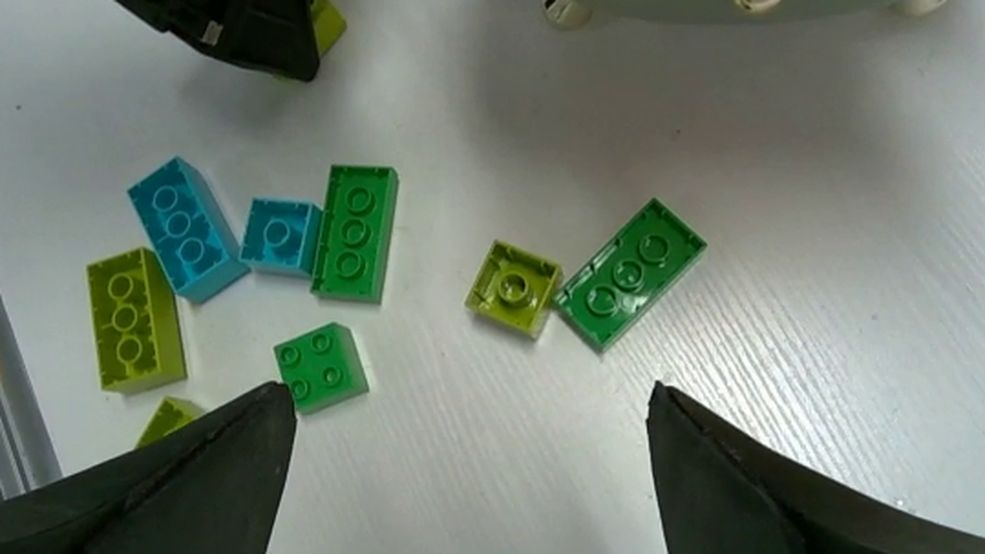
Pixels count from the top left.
Q1. Suppose the upturned yellow-green brick at column 514, row 286 is pushed on its left side, camera view. Does it slide toward the long dark green brick at column 355, row 231?
A) yes B) no
A1. B

Q2. Sweeping your eyes across the image from left to right, which do you reach first, the upturned yellow-green brick at column 514, row 286 or the long dark green brick at column 355, row 231?
A) the long dark green brick B) the upturned yellow-green brick
A2. A

